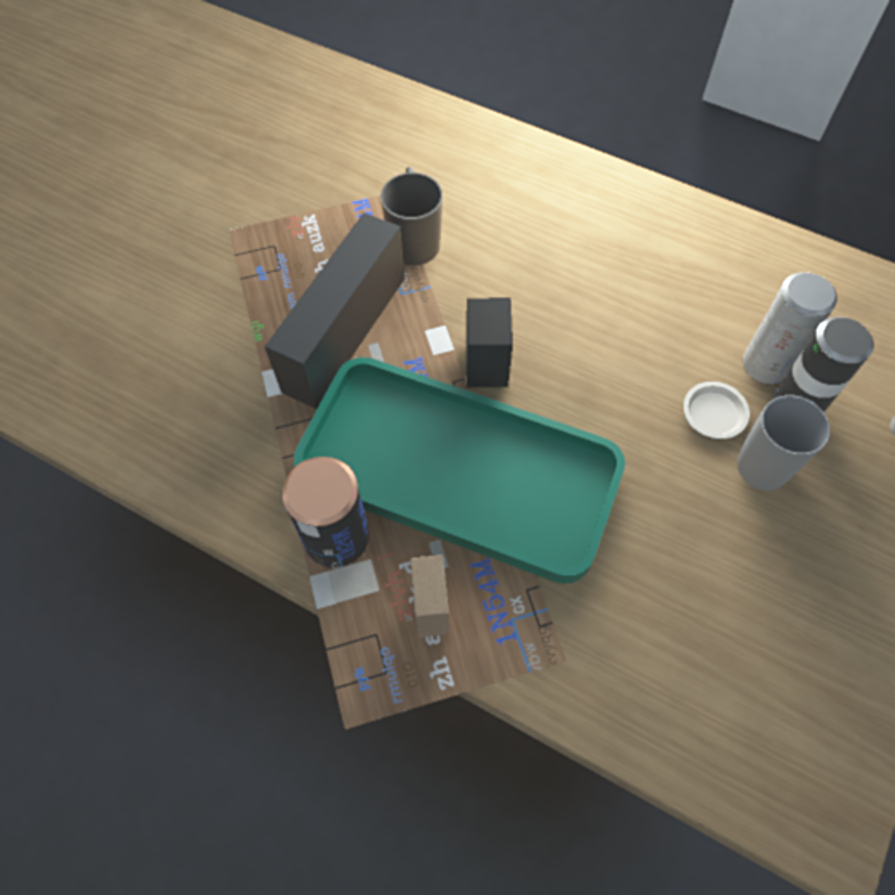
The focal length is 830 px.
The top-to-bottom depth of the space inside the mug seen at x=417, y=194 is 8.1 cm.
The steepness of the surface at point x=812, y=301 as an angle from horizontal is 1°.
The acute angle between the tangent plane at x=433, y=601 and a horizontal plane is 0°.
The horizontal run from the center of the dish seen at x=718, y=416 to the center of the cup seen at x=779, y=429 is 7.6 cm.
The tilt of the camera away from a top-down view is 27°.
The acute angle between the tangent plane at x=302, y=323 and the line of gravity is 90°.
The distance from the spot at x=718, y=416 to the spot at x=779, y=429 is 6.6 cm.
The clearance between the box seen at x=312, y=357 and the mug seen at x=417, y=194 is 1.6 cm.
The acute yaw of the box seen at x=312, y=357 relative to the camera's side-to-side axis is 63°.
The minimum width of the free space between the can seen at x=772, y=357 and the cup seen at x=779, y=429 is 6.9 cm.
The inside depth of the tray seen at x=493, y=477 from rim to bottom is 1.7 cm.
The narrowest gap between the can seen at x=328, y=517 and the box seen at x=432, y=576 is 5.9 cm.
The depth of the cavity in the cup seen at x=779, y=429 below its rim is 8.5 cm.
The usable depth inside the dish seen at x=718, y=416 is 0.8 cm.
